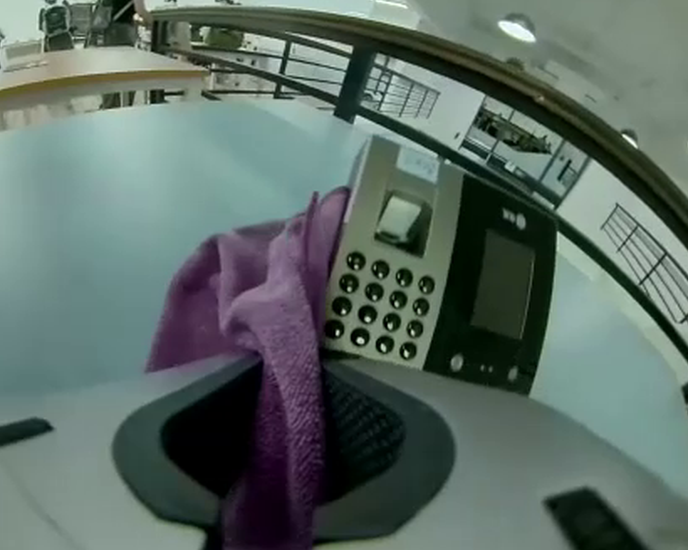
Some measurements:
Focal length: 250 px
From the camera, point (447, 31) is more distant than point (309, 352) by 306 cm.
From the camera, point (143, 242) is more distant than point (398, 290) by 2 cm.
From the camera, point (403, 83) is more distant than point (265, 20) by 328 cm.
